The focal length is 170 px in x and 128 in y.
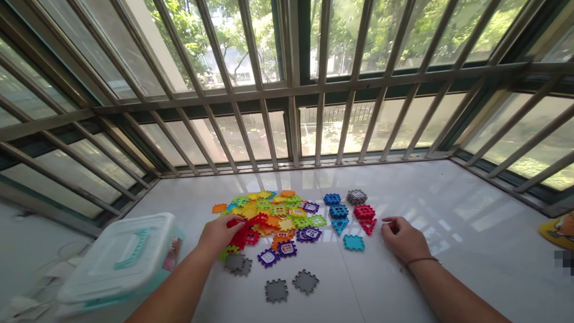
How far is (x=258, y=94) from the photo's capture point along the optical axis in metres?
0.598

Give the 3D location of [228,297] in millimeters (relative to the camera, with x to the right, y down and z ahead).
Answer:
(-139, 426, 352)

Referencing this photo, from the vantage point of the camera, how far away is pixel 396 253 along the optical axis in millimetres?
411

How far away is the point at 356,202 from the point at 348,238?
16.9 centimetres

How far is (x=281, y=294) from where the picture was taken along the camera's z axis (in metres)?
0.352

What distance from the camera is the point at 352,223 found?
0.523m

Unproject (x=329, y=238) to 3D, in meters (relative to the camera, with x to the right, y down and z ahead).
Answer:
(0.146, 0.348, 0.563)

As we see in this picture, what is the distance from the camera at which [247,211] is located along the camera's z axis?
577 mm

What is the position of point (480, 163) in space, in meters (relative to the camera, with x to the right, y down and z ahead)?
(0.793, 0.017, 0.757)

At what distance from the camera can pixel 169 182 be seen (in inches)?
33.43

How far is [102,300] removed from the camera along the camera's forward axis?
27.1cm

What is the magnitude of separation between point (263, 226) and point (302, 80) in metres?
0.644

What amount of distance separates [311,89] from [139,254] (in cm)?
76.7

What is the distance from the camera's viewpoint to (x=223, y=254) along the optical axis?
1.453 ft

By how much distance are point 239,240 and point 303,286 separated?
232 mm

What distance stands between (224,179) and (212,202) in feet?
0.575

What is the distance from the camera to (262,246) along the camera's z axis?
0.470 metres
